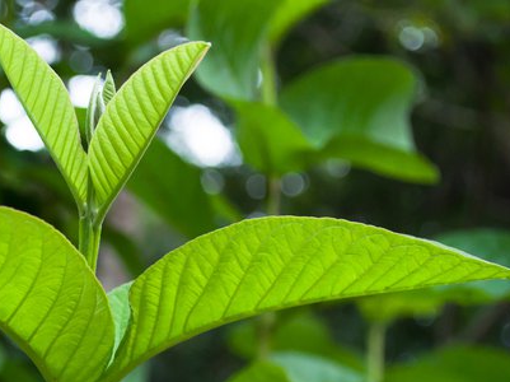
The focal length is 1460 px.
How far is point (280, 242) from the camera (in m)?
0.332
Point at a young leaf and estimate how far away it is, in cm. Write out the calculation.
Position in the image: (276, 278)
Edge pixels: (131, 304), (509, 270)
Apparent span = sqrt((509 - 131)^2 + (304 - 270)^2) = 380 px
Physical span: about 8.7 cm
Depth = focal length * physical span / apparent span = 1460 * 8.7 / 380 = 33.4 cm
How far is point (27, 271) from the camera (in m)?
0.322
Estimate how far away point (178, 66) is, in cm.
33.3
